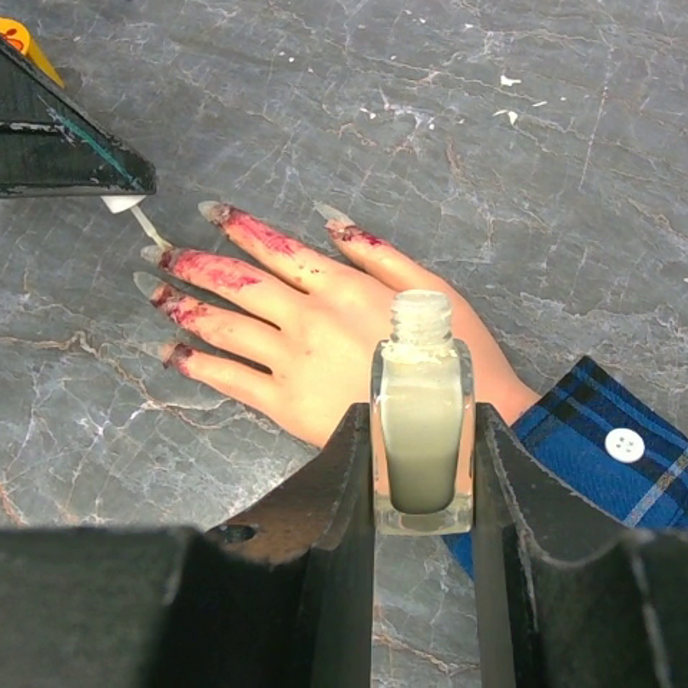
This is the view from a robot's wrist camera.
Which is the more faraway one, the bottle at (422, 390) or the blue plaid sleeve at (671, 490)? the blue plaid sleeve
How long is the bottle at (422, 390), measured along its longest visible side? 5.4 centimetres
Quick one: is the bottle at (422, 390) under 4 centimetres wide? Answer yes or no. yes
